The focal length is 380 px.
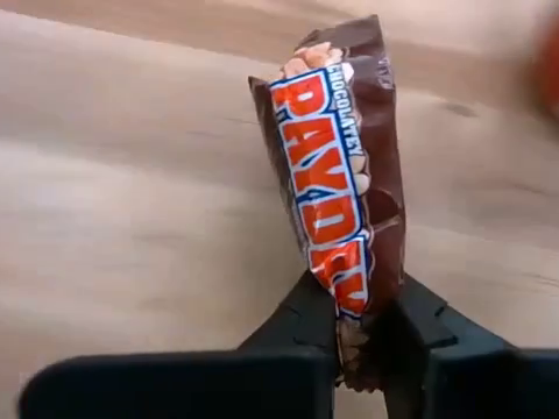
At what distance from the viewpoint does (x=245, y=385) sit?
0.036 m

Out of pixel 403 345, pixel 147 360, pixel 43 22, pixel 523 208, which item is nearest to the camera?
pixel 147 360

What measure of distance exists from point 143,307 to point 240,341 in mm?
36

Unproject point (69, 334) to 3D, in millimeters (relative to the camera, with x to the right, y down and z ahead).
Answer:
(-73, 44, 140)

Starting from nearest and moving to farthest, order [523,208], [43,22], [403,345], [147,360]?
[147,360]
[403,345]
[523,208]
[43,22]

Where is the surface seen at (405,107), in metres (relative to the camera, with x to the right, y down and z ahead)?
(0.044, -0.035, 0.126)

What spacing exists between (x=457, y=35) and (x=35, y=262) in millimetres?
167

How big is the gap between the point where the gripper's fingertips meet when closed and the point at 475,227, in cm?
4.9

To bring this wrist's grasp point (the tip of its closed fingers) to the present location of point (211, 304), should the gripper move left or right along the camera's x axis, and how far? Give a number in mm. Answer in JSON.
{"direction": "left", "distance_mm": 47}

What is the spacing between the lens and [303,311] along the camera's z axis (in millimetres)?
72

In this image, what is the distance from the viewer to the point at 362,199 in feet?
0.246

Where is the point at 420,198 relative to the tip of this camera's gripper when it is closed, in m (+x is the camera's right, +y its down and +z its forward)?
(0.025, -0.022, 0.018)

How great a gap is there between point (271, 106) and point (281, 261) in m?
0.065

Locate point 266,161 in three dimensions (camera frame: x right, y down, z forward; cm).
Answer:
(-0.4, -1.7, 13.2)

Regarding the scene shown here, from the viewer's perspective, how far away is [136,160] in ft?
0.452

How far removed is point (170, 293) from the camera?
136 mm

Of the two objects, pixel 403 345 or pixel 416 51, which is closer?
pixel 403 345

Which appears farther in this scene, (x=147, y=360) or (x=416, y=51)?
(x=416, y=51)

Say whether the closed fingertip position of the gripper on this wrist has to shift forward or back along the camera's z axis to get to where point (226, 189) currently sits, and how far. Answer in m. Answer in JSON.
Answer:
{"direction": "forward", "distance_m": 0.027}

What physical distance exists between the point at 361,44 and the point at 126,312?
0.380 ft

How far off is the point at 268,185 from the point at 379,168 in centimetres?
6.1

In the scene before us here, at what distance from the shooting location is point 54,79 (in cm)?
14.2

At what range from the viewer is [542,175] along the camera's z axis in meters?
0.120

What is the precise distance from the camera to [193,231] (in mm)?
135

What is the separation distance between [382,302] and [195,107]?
0.310 ft

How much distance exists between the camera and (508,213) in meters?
0.122

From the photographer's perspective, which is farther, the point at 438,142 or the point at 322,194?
the point at 438,142
